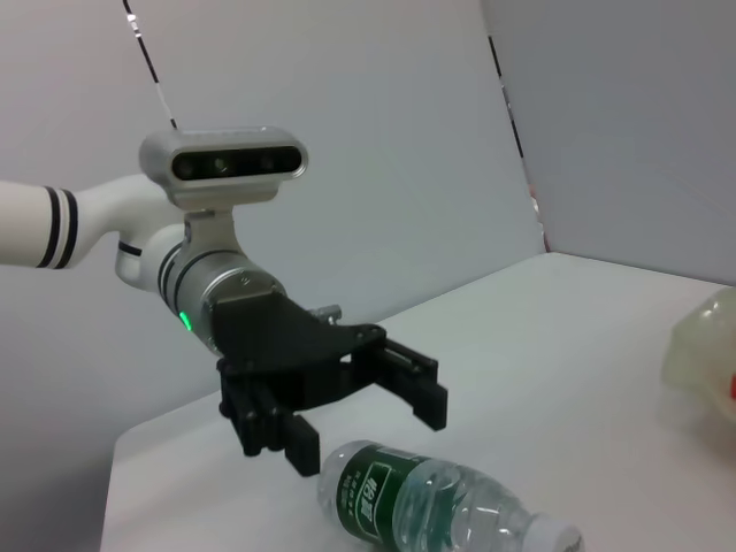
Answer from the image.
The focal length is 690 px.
Operator: Looking at this photo, would you say the spot at pixel <196, 393> is nearer to the camera than the spot at pixel <508, 392>?
Robot: no
Operator: the spot at pixel <673, 454> further from lens than the spot at pixel <552, 209>
Robot: no
Operator: what depth is the spot at pixel <692, 24> at
(Unit: cm)
Robot: 58.1 cm
